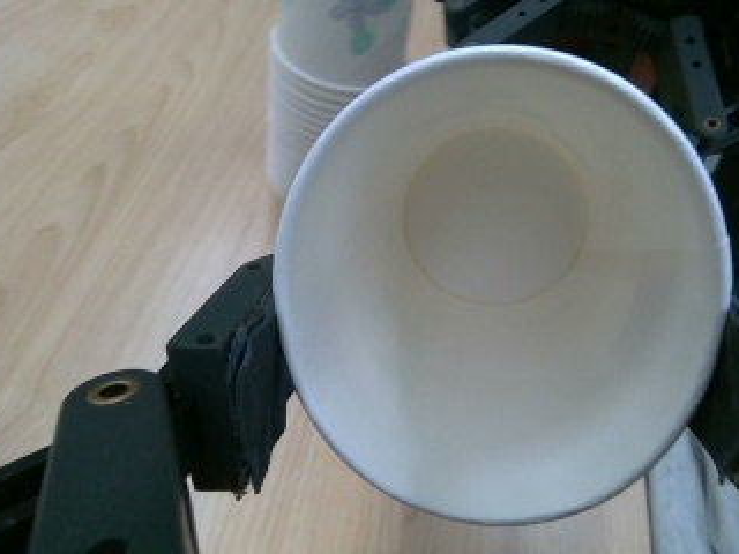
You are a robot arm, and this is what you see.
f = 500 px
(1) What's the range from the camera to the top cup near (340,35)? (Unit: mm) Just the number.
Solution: 230
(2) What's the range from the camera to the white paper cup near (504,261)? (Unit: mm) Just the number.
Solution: 127
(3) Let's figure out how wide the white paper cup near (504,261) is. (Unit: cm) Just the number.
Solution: 7.2
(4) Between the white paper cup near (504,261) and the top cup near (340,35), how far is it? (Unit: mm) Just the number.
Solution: 160
